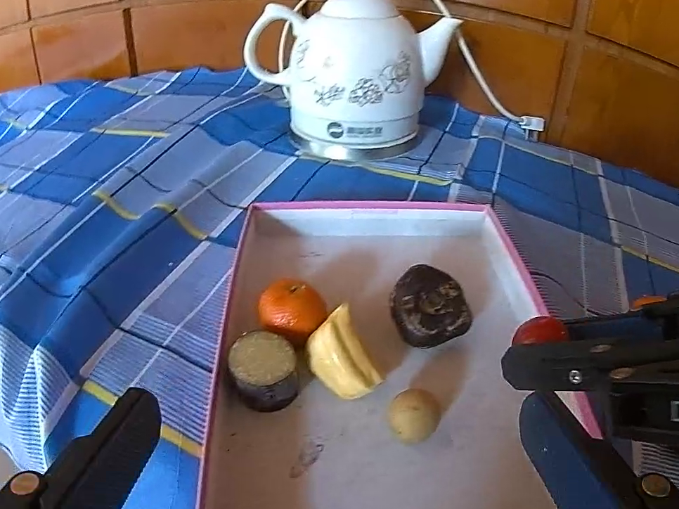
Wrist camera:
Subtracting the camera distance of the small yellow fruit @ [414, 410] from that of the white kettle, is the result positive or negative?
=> positive
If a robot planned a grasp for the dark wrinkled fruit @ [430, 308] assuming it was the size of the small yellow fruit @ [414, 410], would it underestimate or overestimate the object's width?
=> underestimate
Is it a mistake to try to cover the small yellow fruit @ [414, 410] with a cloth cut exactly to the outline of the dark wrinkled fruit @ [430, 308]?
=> no
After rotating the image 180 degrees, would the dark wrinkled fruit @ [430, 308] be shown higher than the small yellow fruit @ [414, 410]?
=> no
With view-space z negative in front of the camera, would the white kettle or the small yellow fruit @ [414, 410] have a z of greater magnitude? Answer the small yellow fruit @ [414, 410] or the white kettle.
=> the white kettle
